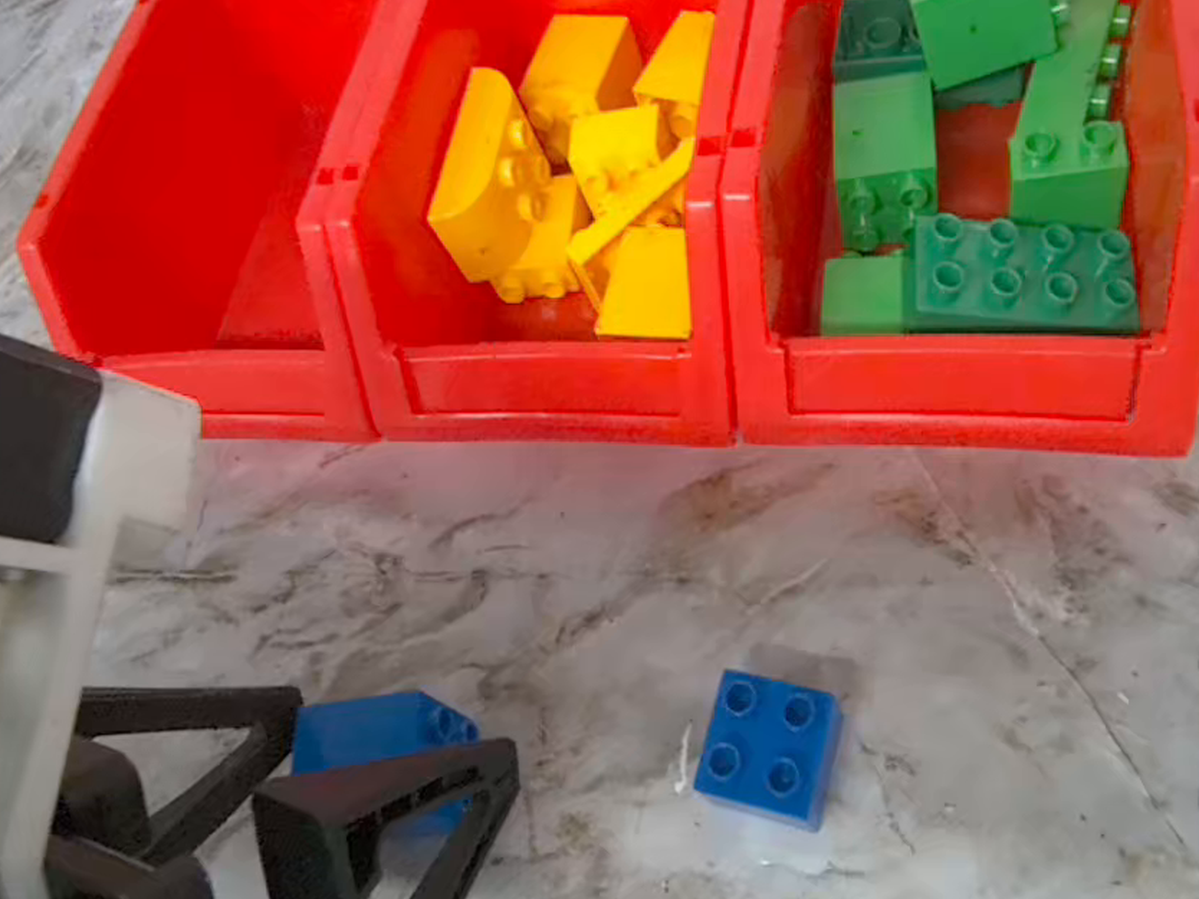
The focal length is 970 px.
Scanning the photo bottom row first and moving up, which gets encountered later, the yellow brick located at (493,167) or the square blue lego located at (771,724)? Answer: the yellow brick
Of the two ends of the x-interval covering the yellow brick located at (493,167) and the square blue lego located at (771,724), which, left or right, is set by the yellow brick located at (493,167)? Answer: left
To narrow the gap between the yellow brick located at (493,167) and the square blue lego located at (771,724) by nudging only the square blue lego located at (771,724), which side of the square blue lego located at (771,724) do you touch, right or left, in the camera's view? Answer: right
If this photo were rotated 180 degrees, which would then sit nearer the bottom edge, the yellow brick located at (493,167) or the square blue lego located at (771,724)? Answer: the yellow brick
